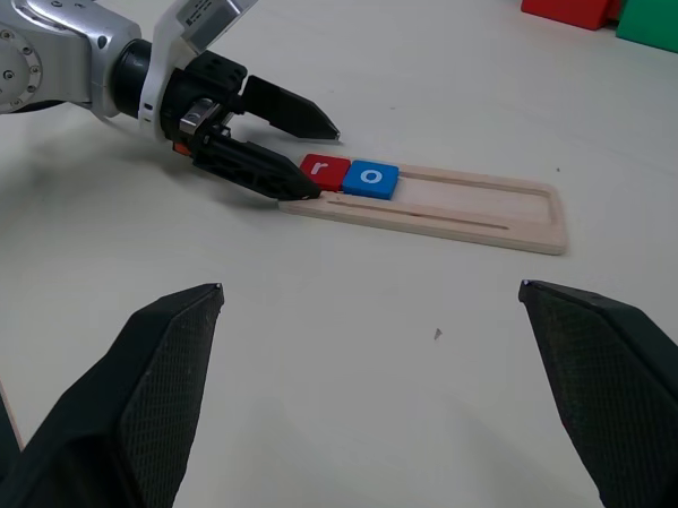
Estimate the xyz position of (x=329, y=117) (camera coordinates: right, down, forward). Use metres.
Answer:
(-0.007, -0.108, 0.351)

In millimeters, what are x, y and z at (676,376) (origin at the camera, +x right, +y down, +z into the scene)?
(47, 17, 63)

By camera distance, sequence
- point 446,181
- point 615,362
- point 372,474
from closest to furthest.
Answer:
point 615,362, point 372,474, point 446,181

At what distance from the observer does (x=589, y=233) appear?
0.863ft

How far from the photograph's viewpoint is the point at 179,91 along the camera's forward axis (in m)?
0.257

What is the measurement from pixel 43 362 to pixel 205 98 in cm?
16.6

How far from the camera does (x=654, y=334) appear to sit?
70 mm

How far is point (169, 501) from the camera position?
7.1cm

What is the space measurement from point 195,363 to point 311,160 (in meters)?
0.237

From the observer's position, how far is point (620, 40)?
50.3 cm

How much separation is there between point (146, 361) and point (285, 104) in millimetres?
279

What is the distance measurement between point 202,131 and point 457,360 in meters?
0.186

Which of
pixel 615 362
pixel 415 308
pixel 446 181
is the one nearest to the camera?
pixel 615 362

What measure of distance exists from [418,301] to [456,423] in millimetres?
67

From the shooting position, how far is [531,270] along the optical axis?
0.800 feet

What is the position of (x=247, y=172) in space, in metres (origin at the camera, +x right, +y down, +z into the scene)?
(-0.055, -0.049, 0.268)

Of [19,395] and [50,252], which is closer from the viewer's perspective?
[19,395]

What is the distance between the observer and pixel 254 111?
12.55 inches

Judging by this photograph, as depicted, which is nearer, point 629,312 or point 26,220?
point 629,312

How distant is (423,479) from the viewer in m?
0.163

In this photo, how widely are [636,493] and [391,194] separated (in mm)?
225

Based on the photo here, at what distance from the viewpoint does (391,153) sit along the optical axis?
31.7cm

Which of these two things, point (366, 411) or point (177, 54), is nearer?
point (366, 411)
